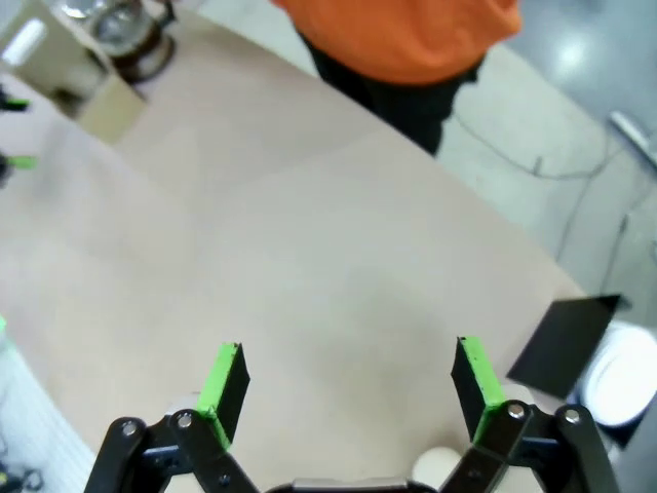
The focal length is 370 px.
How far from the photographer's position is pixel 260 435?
0.401 m

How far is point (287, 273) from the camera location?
42.3 centimetres

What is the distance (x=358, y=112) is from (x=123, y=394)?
474mm

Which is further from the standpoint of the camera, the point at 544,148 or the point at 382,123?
the point at 544,148

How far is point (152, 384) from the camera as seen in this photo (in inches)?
16.39

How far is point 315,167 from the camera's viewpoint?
17.17 inches

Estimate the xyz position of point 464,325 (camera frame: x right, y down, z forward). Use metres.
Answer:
(0.155, 0.081, 0.403)

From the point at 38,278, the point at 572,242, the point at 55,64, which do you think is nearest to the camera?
the point at 55,64

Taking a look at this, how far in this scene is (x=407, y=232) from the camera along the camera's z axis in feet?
1.379

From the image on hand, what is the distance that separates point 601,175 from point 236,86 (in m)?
1.563

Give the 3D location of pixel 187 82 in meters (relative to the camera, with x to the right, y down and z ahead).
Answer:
(-0.199, -0.241, 0.463)

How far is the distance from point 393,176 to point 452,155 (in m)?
1.043

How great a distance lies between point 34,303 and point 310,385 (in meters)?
0.435

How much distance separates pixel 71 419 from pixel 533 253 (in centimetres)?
67.0

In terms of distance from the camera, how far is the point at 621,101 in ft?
4.359

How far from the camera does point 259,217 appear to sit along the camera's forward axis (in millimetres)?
433

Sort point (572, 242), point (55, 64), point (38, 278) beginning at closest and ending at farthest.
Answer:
point (55, 64) → point (38, 278) → point (572, 242)

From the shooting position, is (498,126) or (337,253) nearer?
(337,253)

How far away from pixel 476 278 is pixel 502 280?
0.033m

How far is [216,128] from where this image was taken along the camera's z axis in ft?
1.479

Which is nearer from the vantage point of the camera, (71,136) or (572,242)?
(71,136)

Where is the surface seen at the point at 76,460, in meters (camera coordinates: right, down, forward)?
(-0.990, 0.811, 1.065)

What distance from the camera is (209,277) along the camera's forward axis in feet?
1.404
